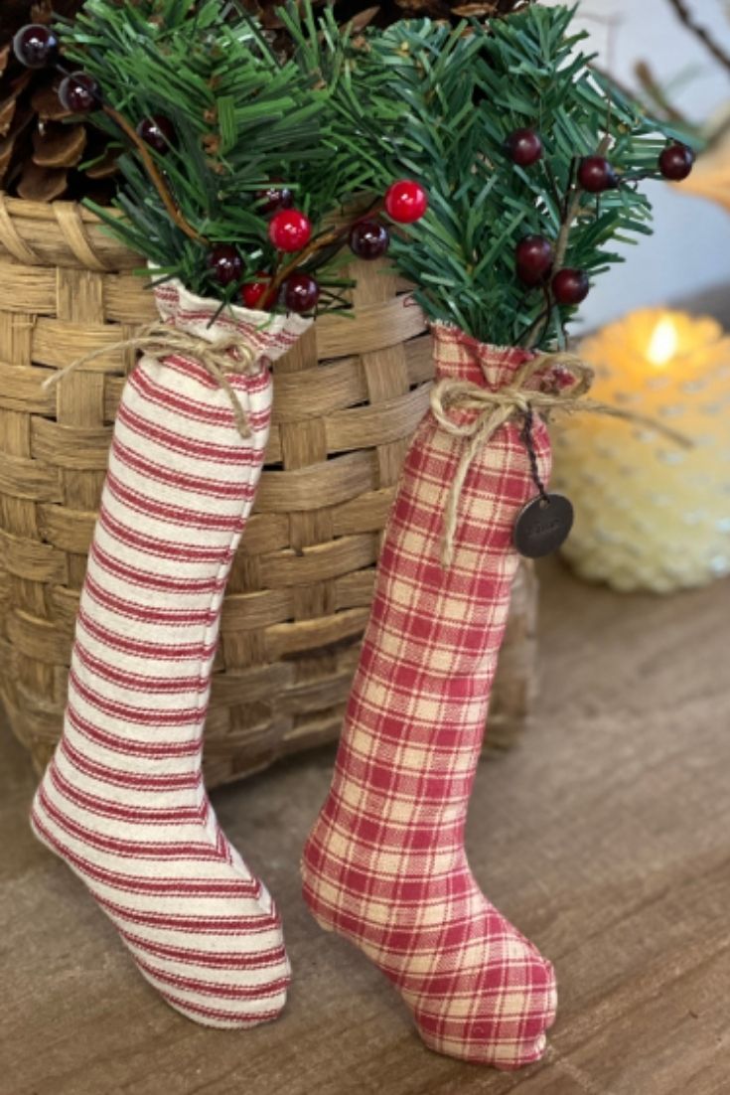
[INFO] length of the red plaid stocking at (433, 748): 20.2 centimetres
[INFO] required jaw opening for the dark red berry cluster at (588, 182): 5.5 centimetres
